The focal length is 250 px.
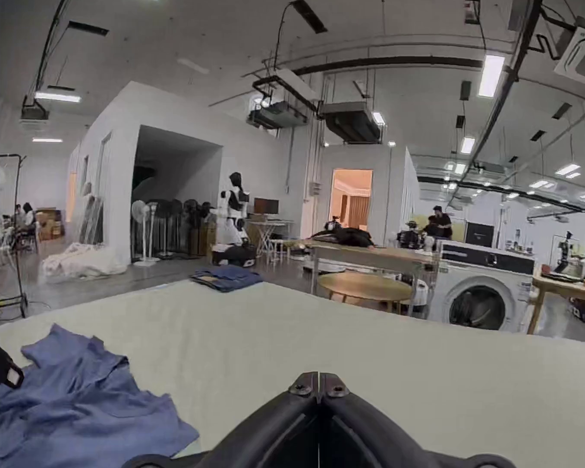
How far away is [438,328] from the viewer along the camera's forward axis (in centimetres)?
69.4

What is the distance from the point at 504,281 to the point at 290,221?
5236mm

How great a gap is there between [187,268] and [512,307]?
4046 mm

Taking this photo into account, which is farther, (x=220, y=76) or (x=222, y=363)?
(x=220, y=76)

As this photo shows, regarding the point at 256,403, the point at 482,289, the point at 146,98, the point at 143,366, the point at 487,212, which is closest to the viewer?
the point at 256,403

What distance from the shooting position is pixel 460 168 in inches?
267.17

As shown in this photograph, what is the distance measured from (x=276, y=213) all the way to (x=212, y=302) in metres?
5.527

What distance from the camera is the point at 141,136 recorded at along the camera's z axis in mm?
3964

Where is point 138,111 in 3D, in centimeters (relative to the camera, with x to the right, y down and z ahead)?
(-257.8, -211.3, 331.4)

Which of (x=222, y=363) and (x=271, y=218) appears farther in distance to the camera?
(x=271, y=218)

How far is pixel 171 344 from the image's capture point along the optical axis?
501mm

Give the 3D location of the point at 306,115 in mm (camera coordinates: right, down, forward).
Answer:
(326, -3202, 6189)

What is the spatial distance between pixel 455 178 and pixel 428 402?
8700 mm

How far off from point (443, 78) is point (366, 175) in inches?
142.96

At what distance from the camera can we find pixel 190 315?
678 mm

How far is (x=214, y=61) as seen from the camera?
16.941 feet

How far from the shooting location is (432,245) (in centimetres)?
247.6

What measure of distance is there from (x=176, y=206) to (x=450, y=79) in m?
7.418

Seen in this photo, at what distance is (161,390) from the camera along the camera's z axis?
13.27 inches

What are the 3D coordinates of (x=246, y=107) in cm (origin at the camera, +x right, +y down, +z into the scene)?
(-125.9, -333.2, 592.2)

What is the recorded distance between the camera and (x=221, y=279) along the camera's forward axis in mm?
997

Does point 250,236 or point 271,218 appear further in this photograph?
point 271,218

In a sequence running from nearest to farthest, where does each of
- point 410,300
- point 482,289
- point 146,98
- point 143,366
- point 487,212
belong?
point 143,366 < point 482,289 < point 410,300 < point 146,98 < point 487,212
